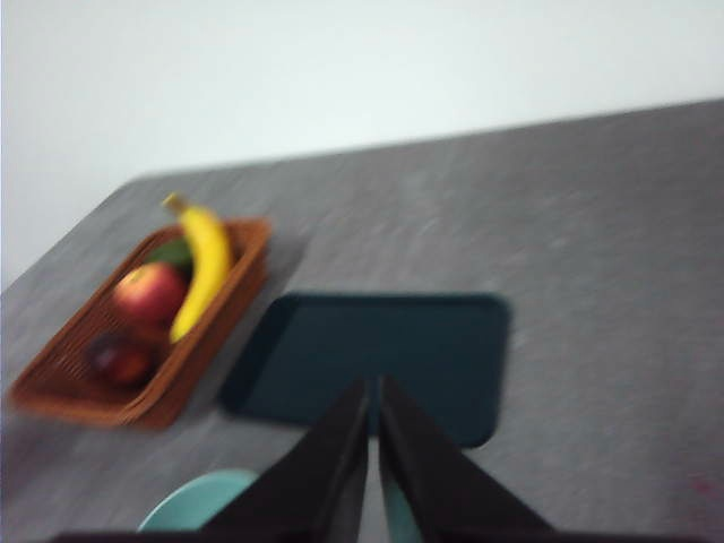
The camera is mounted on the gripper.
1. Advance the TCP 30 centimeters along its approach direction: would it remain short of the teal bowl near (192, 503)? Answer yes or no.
no
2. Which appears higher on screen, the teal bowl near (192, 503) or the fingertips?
the fingertips
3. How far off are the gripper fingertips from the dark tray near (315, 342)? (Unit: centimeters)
40.4 centimeters
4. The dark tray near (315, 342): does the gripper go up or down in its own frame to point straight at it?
down
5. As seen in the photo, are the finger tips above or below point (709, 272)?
below
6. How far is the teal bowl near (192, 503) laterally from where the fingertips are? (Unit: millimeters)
131 millimeters to the left
